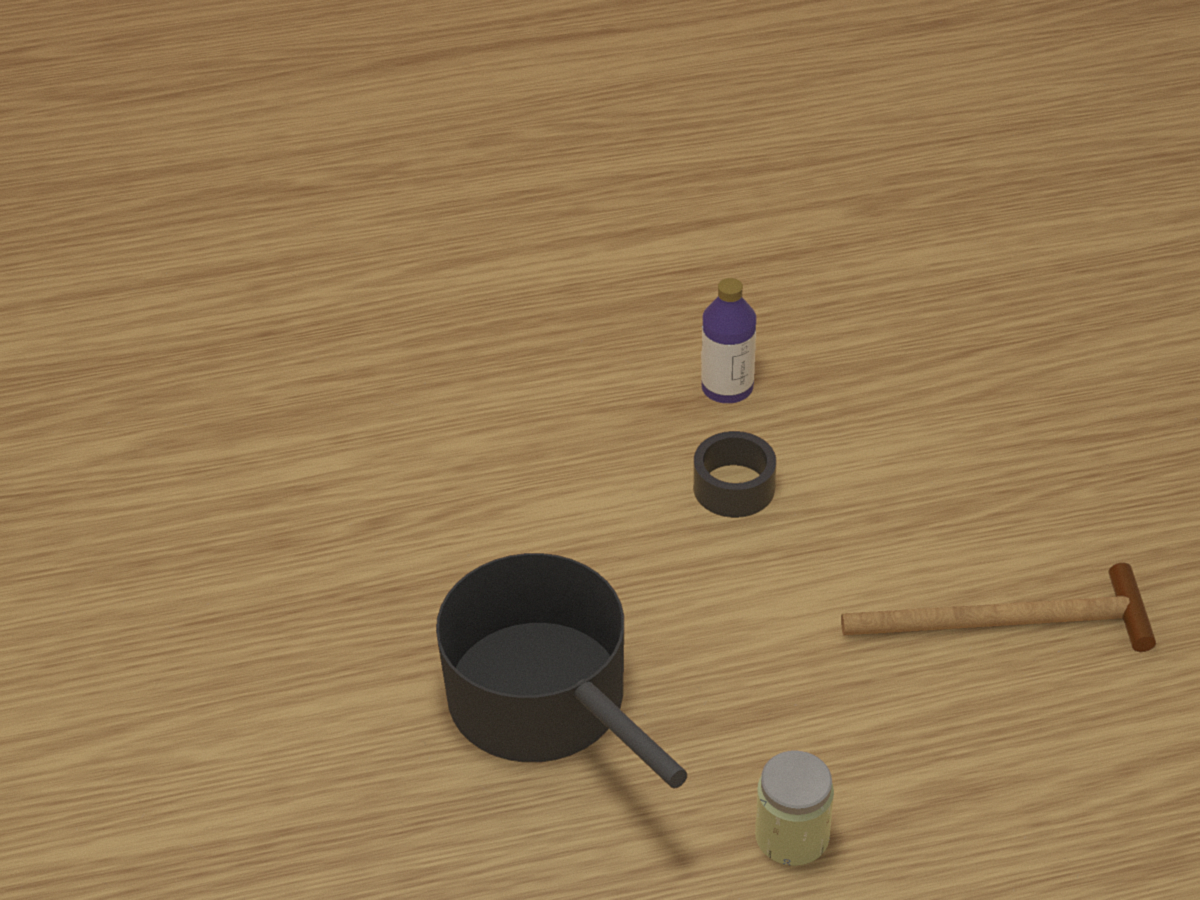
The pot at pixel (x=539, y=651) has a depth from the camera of 7.4 feet.
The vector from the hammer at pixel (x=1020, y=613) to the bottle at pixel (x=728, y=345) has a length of 1.6 feet.
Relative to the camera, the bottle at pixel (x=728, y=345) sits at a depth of 8.1 feet.
